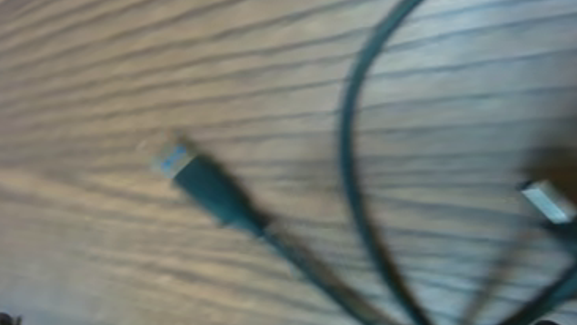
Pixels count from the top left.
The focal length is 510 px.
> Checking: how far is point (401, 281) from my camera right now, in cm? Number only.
16.8
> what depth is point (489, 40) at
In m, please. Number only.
0.143
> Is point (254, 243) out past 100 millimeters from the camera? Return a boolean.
true
